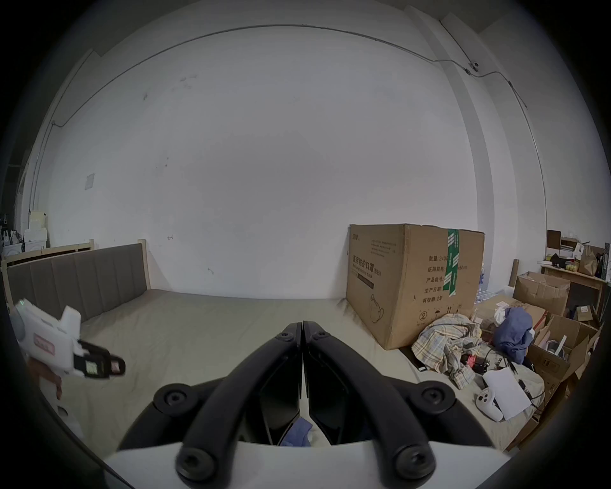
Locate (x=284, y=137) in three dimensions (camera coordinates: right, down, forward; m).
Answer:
(-0.143, -0.721, 1.075)

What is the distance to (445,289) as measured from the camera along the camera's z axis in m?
0.59

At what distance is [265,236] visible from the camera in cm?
112.8

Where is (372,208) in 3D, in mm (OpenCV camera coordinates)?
(454, -251, 1159)

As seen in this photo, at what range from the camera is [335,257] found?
1.18 metres

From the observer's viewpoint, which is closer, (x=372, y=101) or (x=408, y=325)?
(x=408, y=325)

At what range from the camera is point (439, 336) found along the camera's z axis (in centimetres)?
47.7

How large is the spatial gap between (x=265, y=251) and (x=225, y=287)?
381mm

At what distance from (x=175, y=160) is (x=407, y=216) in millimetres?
1763

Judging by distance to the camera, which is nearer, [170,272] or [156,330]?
[156,330]

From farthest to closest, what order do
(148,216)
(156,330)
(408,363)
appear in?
(148,216)
(156,330)
(408,363)

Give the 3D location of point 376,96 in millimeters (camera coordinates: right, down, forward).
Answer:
(573, -1207, 1068)

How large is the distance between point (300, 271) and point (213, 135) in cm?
114.7

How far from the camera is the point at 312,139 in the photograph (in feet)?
3.57

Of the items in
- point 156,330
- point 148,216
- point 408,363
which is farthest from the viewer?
point 148,216

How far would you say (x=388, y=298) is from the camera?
65.0cm

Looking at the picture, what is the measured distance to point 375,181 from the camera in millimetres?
1143

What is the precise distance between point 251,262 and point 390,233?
0.85 metres

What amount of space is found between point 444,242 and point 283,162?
3.310ft

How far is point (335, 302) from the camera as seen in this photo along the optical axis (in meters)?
1.11

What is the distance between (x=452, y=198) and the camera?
1.20m

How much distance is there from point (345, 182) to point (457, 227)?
1108 mm

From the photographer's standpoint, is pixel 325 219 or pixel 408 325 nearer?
pixel 408 325
